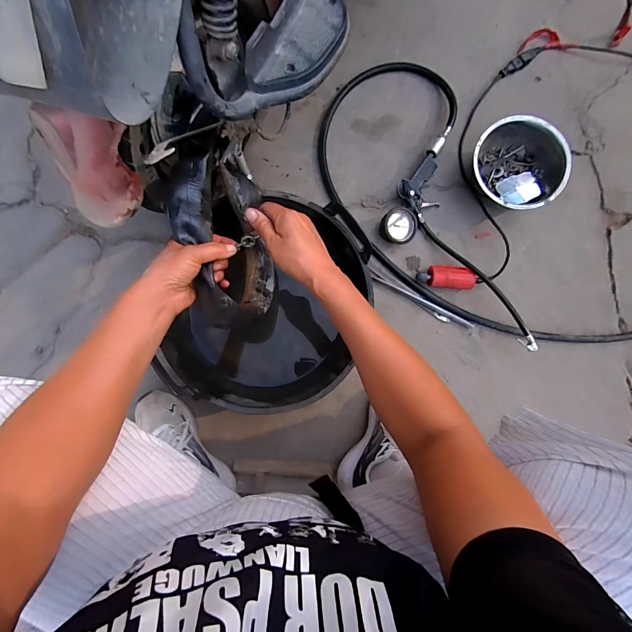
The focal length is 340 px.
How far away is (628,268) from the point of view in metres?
0.718

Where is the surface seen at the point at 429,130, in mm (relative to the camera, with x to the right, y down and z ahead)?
(250, -406, 747)

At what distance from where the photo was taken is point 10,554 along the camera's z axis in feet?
0.740

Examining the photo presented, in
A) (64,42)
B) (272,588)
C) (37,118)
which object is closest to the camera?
(272,588)

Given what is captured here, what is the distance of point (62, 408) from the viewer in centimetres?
29.8

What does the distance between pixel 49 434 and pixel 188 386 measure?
0.941 ft

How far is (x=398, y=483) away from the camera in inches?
16.54

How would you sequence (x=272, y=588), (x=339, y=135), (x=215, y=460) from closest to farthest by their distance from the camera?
(x=272, y=588) < (x=215, y=460) < (x=339, y=135)

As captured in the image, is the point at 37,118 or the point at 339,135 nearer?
the point at 37,118

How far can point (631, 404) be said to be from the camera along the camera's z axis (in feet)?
2.375

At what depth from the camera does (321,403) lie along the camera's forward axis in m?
0.702

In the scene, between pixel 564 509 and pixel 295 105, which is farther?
pixel 295 105

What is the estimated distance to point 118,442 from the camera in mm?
372

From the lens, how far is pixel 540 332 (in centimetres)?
69.8

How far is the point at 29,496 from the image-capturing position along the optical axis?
255mm

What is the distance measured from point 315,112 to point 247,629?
2.800 ft

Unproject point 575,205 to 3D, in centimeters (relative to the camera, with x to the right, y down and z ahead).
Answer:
(54.3, -23.2, 71.4)

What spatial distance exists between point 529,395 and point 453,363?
16.4 centimetres

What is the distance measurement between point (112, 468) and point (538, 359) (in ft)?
2.497

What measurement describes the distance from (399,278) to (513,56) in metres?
0.562

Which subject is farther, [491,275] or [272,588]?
[491,275]

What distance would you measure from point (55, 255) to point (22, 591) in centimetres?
67.6

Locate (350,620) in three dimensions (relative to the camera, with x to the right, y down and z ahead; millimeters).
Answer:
(21, 182, 204)
